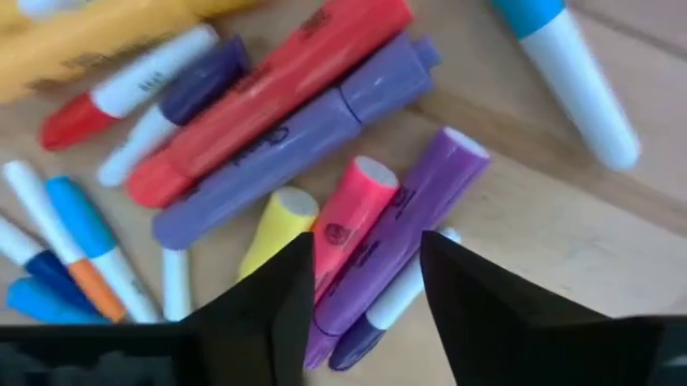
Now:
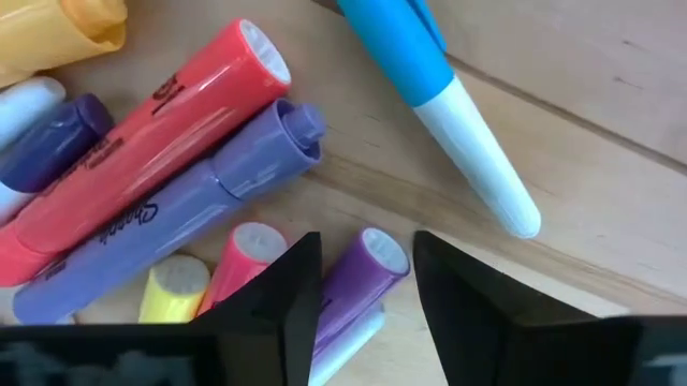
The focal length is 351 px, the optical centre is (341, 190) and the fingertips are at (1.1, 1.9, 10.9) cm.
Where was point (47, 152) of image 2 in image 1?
[201, 88]
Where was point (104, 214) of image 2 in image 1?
[242, 139]
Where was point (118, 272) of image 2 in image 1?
[243, 195]
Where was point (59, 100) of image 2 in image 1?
[214, 43]
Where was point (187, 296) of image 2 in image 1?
[302, 218]
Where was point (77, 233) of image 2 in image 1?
[218, 157]
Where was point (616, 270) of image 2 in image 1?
out of view
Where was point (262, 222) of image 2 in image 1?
[371, 157]
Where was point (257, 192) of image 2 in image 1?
[377, 116]
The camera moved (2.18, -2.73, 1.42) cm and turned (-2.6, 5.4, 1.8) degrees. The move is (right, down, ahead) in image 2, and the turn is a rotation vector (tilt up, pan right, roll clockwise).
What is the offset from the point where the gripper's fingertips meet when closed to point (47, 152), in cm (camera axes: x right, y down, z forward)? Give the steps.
In image 1: (201, 88)
Lens distortion: small
Without the rotation = (201, 88) rotated by (2.6, -5.4, -1.8) degrees = (155, 71)
Shift in x = 155 - 47 = 108 px
Pixels from centre = 155 - 341 = -186 px
Depth = (focal length * move right - pixels from centre * move ahead) / shift = (351 * 2.18 - (-186) * 1.42) / 108 = (765.18 - (-264.12)) / 108 = 1029.3 / 108 = 9.5 cm
Right of the camera = (x - centre x) * depth / focal length = (47 - 341) * 9.5 / 351 = -8.0 cm
Down from the camera = (y - centre y) * depth / focal length = (152 - 190) * 9.5 / 351 = -1.0 cm
Offset = (right, down, depth) - fingertips = (-8.0, -1.0, 9.5) - (1.1, 1.9, 10.9) = (-9.1, -2.9, -1.4) cm
Would closing now pinch that exact spot? no
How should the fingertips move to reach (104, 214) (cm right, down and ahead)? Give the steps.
In image 1: (242, 139)
Lens distortion: small
Without the rotation = (242, 139) rotated by (2.6, -5.4, -1.8) degrees = (202, 124)
Shift in x = 202 - 104 = 98 px
Pixels from centre = 202 - 341 = -139 px
Depth = (focal length * move right - pixels from centre * move ahead) / shift = (351 * 2.18 - (-139) * 1.42) / 98 = (765.18 - (-197.38)) / 98 = 962.56 / 98 = 9.8 cm
Right of the camera = (x - centre x) * depth / focal length = (104 - 341) * 9.8 / 351 = -6.6 cm
Down from the camera = (y - centre y) * depth / focal length = (214 - 190) * 9.8 / 351 = 0.7 cm
Offset = (right, down, depth) - fingertips = (-6.6, 0.7, 9.8) - (1.1, 1.9, 10.9) = (-7.7, -1.2, -1.1) cm
Would closing now pinch that exact spot? no
